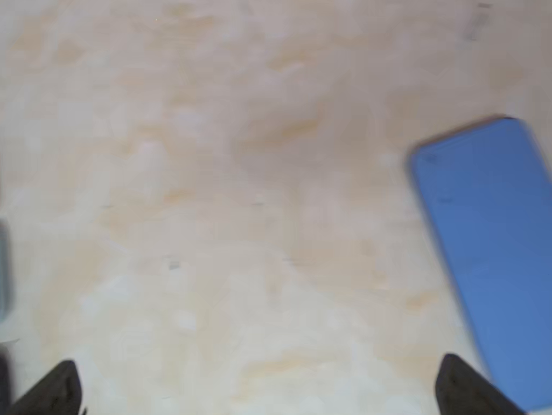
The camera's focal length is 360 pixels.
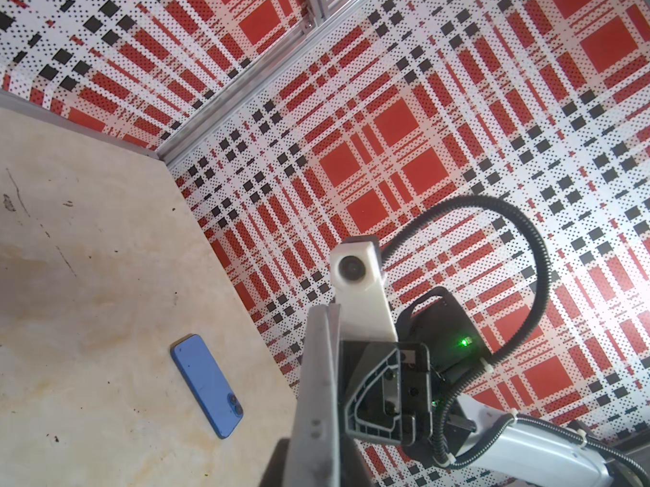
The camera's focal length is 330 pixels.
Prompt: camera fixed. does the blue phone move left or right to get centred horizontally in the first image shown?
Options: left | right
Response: left

